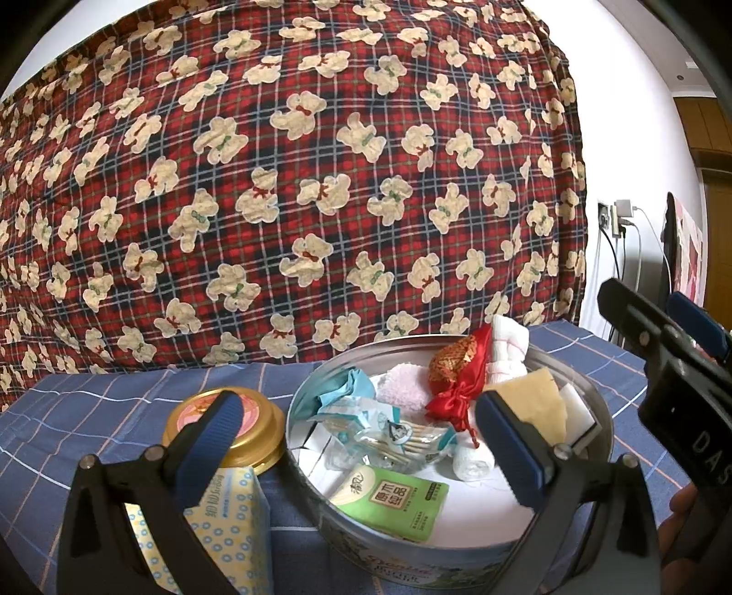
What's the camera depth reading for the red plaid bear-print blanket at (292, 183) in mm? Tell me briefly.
The red plaid bear-print blanket at (292, 183) is at a depth of 340 mm.

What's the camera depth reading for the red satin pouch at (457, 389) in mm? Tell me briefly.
The red satin pouch at (457, 389) is at a depth of 223 mm.

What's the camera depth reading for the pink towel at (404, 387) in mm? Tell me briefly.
The pink towel at (404, 387) is at a depth of 282 mm.

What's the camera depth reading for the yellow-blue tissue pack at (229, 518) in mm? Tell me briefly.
The yellow-blue tissue pack at (229, 518) is at a depth of 108 mm.

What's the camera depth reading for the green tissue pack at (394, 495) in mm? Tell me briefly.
The green tissue pack at (394, 495) is at a depth of 147 mm.

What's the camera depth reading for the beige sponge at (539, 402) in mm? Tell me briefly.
The beige sponge at (539, 402) is at a depth of 170 mm.

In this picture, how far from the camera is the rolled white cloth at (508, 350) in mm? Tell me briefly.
The rolled white cloth at (508, 350) has a depth from the camera of 257 mm.

